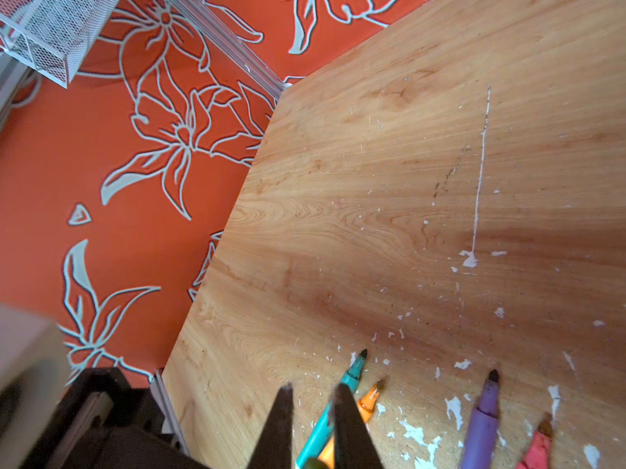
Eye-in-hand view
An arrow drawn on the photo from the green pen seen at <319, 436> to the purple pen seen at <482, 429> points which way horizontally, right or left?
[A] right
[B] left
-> A
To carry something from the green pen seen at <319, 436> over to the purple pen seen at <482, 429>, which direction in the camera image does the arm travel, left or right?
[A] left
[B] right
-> B
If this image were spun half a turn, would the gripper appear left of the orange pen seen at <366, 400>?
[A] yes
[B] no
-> B
